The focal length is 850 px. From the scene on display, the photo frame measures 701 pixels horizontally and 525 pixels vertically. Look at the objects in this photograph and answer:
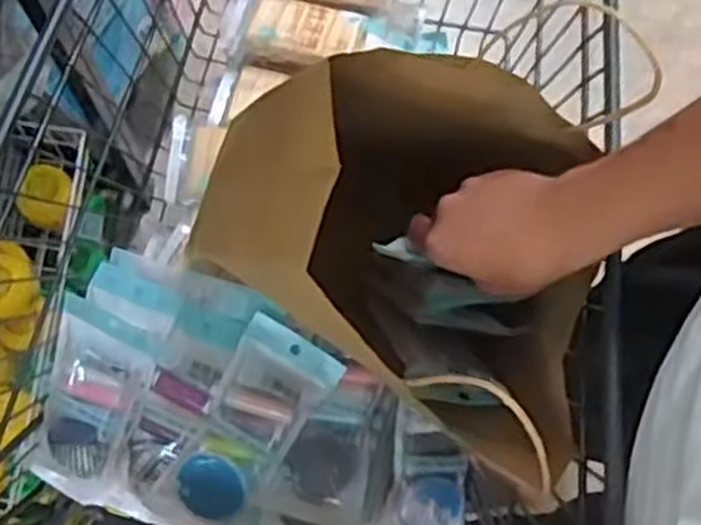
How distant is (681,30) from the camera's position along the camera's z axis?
145.1 centimetres

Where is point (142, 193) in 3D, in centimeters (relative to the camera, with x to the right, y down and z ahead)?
(-31.2, -10.3, 126.6)

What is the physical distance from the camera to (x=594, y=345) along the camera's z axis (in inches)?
21.37

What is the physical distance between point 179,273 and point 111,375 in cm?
11.3

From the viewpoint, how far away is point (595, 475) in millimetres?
522

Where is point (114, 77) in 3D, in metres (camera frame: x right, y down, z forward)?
(-0.341, -0.268, 1.220)

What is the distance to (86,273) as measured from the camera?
46.34 inches

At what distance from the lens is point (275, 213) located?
1.817 feet

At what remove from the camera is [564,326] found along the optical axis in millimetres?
594

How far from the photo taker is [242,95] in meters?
0.82

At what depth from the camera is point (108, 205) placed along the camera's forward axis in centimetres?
125.3

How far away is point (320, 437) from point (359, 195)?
0.24 m

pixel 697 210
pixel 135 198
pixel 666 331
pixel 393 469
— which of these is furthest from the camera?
pixel 135 198

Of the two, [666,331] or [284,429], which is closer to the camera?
[666,331]

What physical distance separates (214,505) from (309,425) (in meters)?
0.11

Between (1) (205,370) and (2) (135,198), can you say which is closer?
(1) (205,370)

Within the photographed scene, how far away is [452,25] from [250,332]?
0.39 m

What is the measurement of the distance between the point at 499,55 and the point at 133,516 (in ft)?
1.93

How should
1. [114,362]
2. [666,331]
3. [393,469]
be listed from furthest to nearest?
[393,469]
[114,362]
[666,331]

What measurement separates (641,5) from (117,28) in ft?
2.84

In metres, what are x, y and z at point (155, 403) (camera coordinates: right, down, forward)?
(-0.176, 0.127, 0.763)

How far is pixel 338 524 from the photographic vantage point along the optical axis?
29.76 inches
